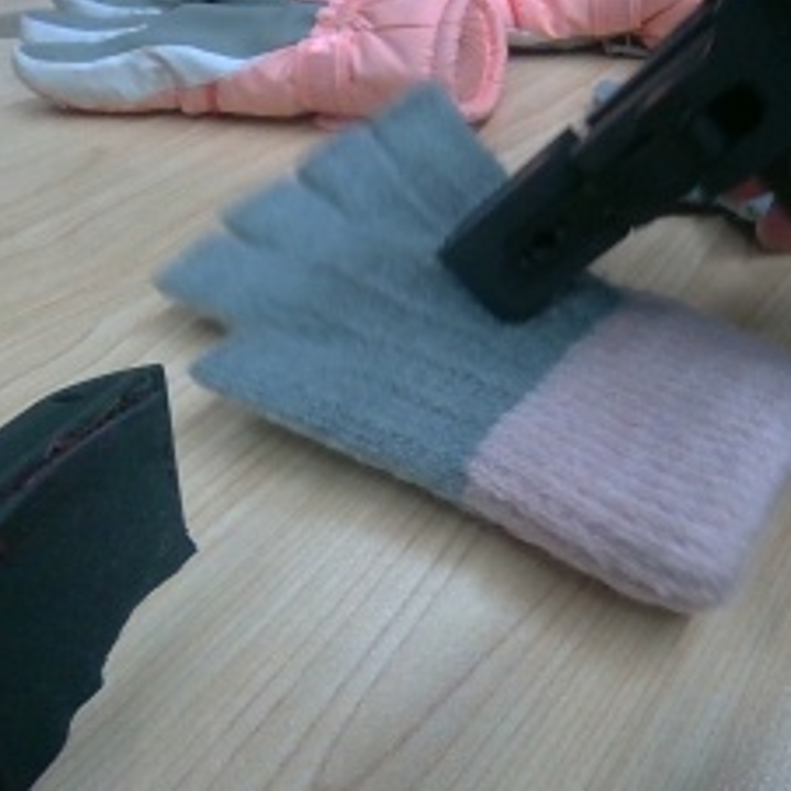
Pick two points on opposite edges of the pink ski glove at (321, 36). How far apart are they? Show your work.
Actual span: about 20.1 cm
Edge pixels: (26, 36), (502, 36)
Apparent span = 502 - 26 = 476 px
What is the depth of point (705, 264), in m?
0.23
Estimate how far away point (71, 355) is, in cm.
19.5
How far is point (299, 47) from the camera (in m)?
0.28
